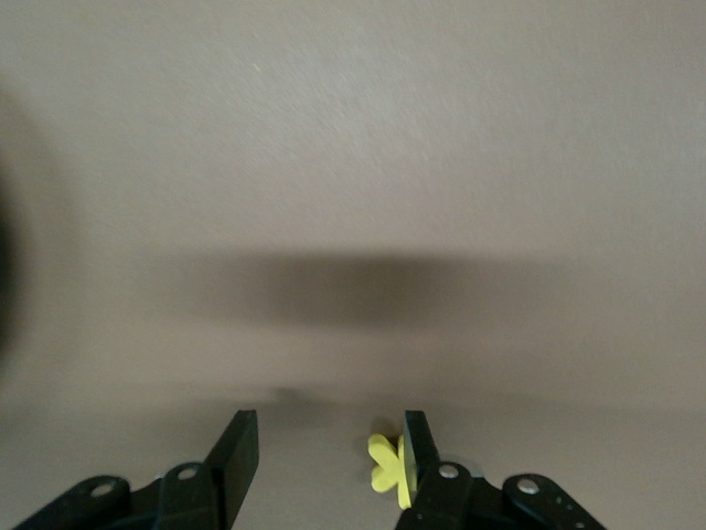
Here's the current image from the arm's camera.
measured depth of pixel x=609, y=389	186 mm
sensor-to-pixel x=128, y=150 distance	171 mm
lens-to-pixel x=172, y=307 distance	181 mm
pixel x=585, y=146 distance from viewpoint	168 mm
